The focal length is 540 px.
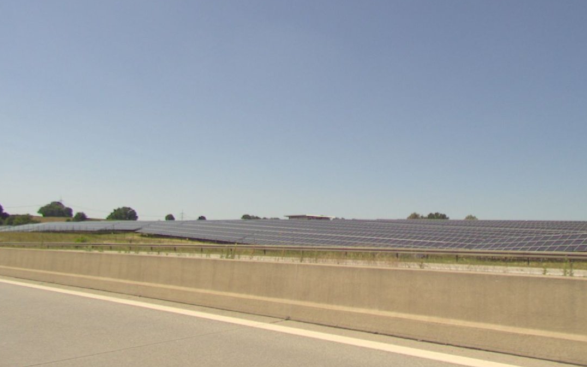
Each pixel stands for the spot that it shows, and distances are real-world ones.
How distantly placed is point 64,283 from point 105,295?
9.60ft

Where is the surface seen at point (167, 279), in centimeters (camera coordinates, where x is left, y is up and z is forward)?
(261, -198, 1170)

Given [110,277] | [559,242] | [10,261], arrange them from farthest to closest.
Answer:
[559,242]
[10,261]
[110,277]

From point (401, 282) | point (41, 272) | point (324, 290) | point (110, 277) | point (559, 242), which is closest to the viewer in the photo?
point (401, 282)

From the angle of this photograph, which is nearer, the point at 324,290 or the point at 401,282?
the point at 401,282

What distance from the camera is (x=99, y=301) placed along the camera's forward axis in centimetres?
1202

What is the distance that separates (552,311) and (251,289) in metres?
5.36

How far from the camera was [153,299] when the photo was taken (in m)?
11.8

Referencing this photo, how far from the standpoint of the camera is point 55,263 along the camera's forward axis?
16220mm

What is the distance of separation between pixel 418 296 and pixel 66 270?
11.7 meters

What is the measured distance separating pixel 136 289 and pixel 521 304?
8.95 metres

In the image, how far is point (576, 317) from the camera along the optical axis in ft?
18.0

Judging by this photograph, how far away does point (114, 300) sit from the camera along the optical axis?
1200 cm

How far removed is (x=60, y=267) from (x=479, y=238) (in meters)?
66.9

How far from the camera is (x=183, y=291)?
36.4 ft

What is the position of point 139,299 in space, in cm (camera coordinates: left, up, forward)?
(325, -243, 1196)

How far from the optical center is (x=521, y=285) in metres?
6.01

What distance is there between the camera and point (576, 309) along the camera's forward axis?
5.49 meters

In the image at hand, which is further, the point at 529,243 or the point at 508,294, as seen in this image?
the point at 529,243

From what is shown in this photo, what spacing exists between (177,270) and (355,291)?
4949 millimetres

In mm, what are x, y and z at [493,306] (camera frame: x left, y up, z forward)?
(-2395, -1414, 6205)

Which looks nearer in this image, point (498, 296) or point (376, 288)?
point (498, 296)

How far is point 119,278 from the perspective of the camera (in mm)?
13253
